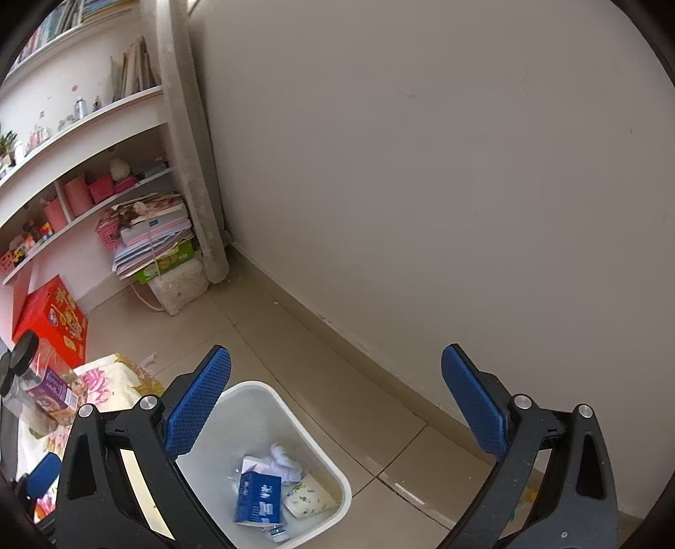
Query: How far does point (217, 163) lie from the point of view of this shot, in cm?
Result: It's about 74.9cm away.
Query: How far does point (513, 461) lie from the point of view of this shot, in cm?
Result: It's about 4.0cm away.
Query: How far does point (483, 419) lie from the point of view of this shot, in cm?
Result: It's about 6.6cm away.
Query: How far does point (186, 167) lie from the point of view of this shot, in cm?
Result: It's about 63.1cm away.
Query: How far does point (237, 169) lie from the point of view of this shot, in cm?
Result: It's about 63.9cm away.
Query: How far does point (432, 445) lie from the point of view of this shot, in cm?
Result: It's about 43.1cm away.
